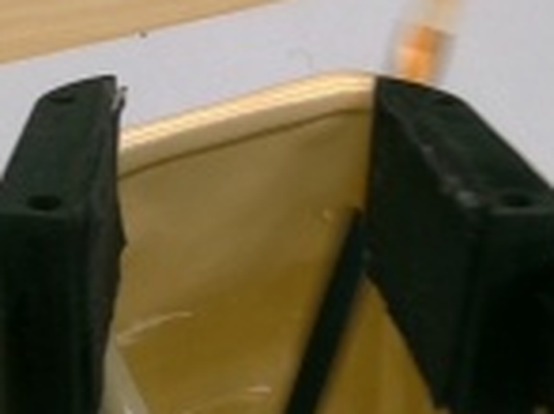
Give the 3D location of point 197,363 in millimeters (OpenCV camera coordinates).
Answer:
(-19, 37, 198)

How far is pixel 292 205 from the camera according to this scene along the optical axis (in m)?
0.172

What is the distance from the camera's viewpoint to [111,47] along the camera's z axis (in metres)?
0.312

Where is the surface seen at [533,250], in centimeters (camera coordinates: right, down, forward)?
(2.4, 0.4, 8.1)

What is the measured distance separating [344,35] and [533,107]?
0.080 metres

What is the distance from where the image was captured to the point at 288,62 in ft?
1.063

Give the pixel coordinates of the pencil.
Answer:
(318, 382)

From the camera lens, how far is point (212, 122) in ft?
0.467

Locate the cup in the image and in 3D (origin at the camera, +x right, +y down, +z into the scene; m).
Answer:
[243, 412], at (-0.009, 0.052, 0.214)

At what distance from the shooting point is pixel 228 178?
156 mm

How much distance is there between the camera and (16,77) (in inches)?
11.46

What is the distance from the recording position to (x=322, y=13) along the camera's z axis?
1.145ft

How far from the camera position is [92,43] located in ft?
1.129

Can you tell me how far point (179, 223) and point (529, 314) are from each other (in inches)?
3.39
